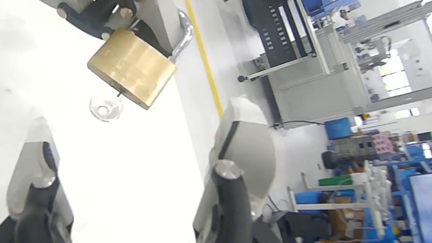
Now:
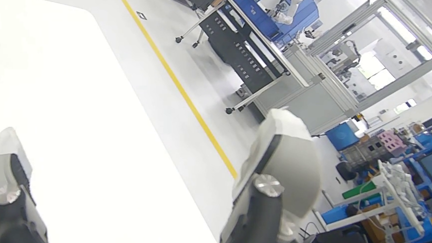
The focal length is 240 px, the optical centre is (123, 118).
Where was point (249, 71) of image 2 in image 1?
[275, 42]
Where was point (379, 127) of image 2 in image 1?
[374, 126]
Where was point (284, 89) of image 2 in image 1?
[303, 70]
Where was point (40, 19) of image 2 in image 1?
out of view
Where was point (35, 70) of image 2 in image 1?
hidden
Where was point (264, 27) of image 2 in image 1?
out of view
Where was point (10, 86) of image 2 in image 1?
[38, 25]
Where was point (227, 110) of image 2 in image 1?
[240, 78]
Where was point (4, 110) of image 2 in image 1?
[30, 56]
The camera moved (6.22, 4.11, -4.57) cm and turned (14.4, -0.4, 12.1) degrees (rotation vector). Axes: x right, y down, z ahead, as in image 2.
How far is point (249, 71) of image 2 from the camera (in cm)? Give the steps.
Match in image 1: (275, 42)
Lens distortion: too large to triangulate
Estimated depth ~ 268.7 cm
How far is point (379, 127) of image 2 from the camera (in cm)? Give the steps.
Match in image 1: (374, 126)
Lens distortion: too large to triangulate
Estimated depth ~ 458.7 cm
